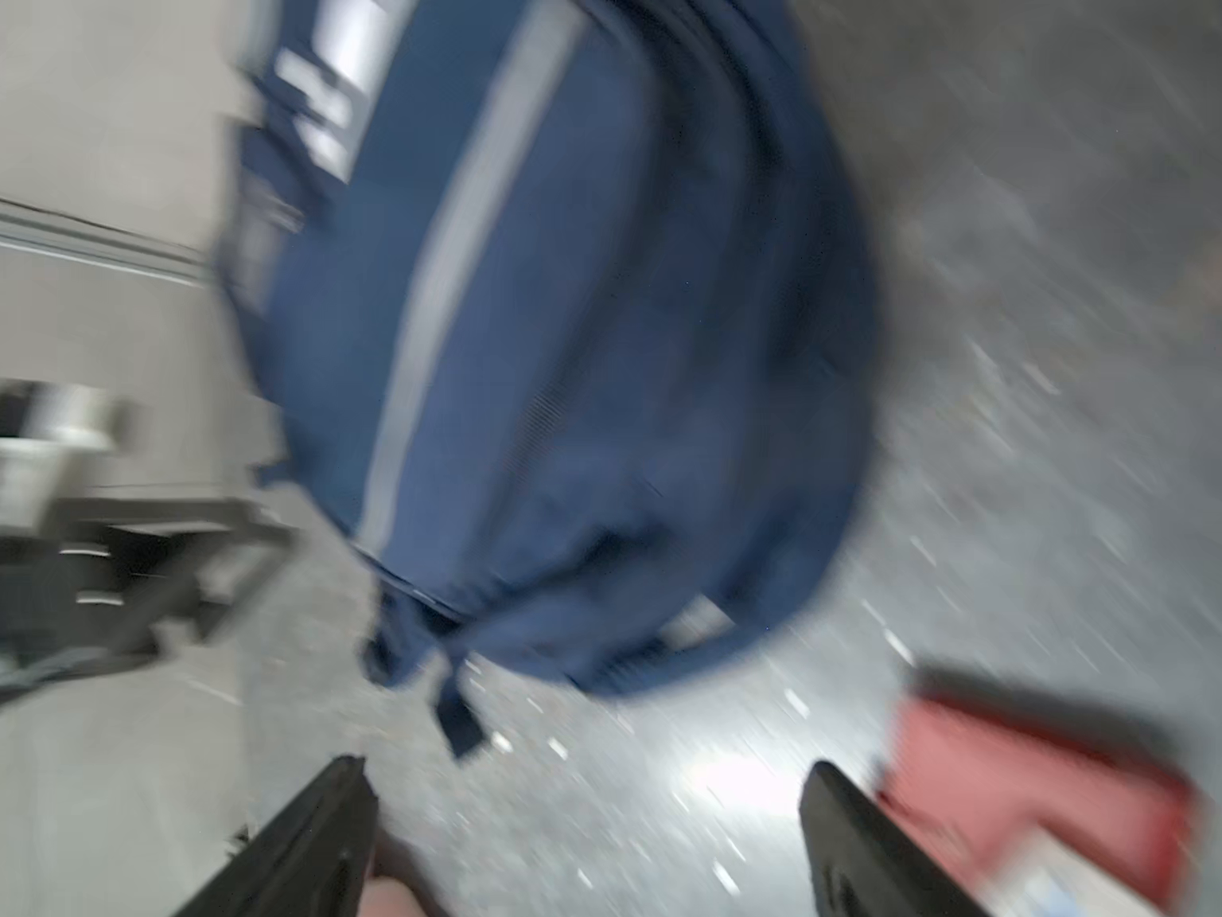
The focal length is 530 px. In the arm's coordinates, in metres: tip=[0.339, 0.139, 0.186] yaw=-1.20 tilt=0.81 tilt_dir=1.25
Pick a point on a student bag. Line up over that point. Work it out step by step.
Student bag: pixel (556, 372)
Going straight down, the gripper lands at: (838, 605)
Offset right in the image ~ -0.064 m
Offset up in the image ~ 0.085 m
Image right, in the arm's axes = (cos(yaw), sin(yaw)) = (cos(-1.20), sin(-1.20)) = (0.362, -0.932)
Image up, in the arm's axes = (-sin(yaw), cos(yaw)) = (0.932, 0.362)
Move = offset right * image right + offset up * image up = -0.064 * (0.362, -0.932) + 0.085 * (0.932, 0.362) = (0.056, 0.090) m
Target = tip + move = (0.339, 0.139) + (0.056, 0.090) = (0.395, 0.229) m
Length of the move = sqrt(0.056**2 + 0.090**2) = 0.106 m
Already lined up (within 0.02 m)? 0.106 >= 0.02, so no
